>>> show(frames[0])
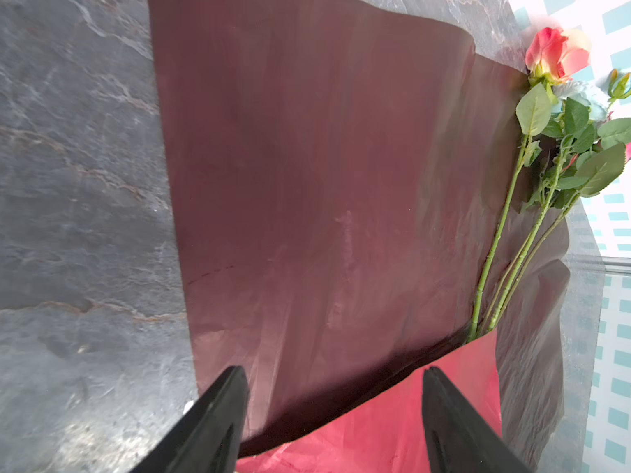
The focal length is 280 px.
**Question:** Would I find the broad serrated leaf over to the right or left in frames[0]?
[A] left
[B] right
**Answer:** [B] right

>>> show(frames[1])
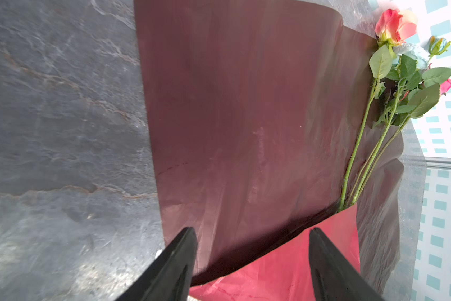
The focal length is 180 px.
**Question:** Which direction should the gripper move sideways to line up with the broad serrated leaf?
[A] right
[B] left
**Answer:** [A] right

